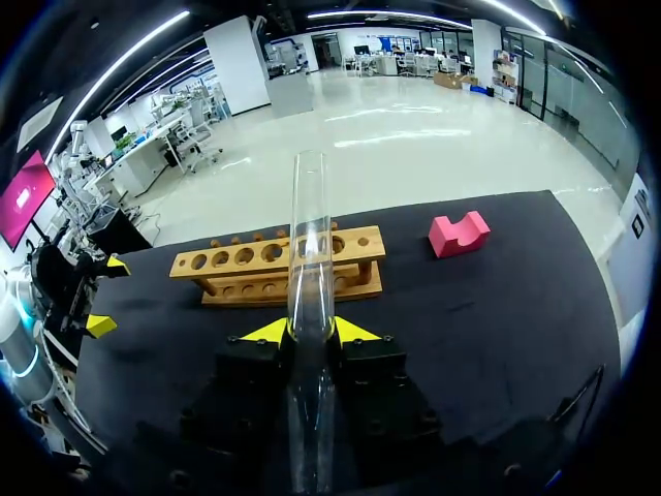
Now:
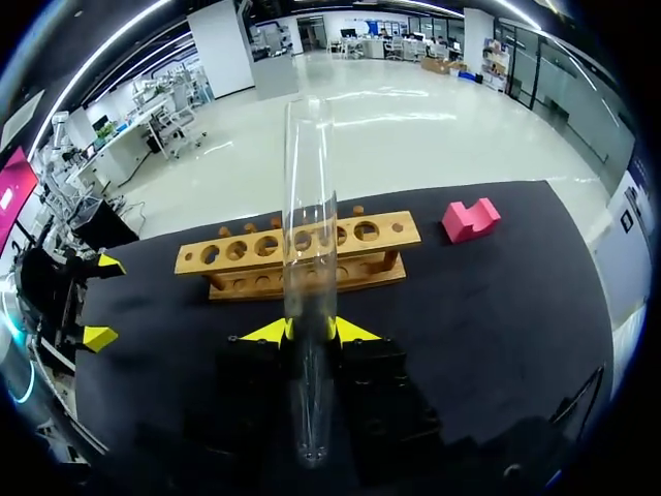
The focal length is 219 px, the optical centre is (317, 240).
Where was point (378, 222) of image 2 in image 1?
[345, 237]
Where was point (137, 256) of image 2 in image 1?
[144, 261]
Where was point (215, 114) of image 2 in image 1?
[232, 130]
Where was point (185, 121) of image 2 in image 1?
[202, 137]
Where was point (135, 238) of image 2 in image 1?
[148, 247]
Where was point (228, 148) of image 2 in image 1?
[244, 164]
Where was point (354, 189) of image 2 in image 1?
[365, 207]
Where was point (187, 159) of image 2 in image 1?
[204, 174]
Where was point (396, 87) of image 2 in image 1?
[408, 103]
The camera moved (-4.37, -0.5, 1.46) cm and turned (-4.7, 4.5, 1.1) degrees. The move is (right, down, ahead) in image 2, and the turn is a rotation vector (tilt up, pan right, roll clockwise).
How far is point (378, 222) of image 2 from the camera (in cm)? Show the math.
Same point in image 1: (345, 237)
Lens distortion: small
Corrected for the turn = (345, 237) rotated by (4.7, -4.5, -1.1) degrees = (328, 219)
Disparity in x = 328 - 378 = -50 px
Pixels from centre = 328 - 317 = 11 px
Depth = (focal length * move right - pixels from centre * move ahead) / disparity = (219 * (-4.37) - 11 * 1.46) / (-50) = (-957.03 - 16.06) / (-50) = -973.09 / (-50) = 19.5 cm
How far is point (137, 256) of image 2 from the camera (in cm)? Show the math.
Same point in image 1: (144, 261)
Lens distortion: too large to triangulate
Estimated depth ~ 31.9 cm
